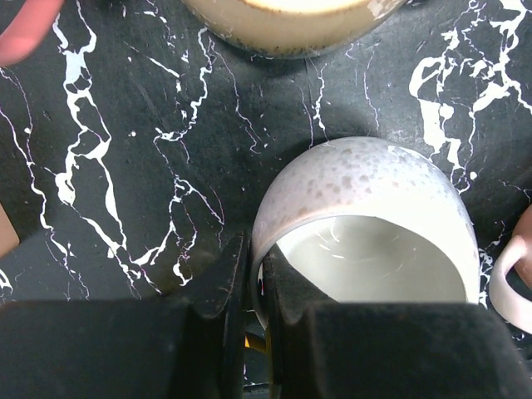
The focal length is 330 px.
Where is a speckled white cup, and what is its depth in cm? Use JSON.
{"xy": [376, 182], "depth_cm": 10.8}
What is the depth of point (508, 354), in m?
0.03
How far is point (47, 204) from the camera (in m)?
0.20
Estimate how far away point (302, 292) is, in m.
0.08
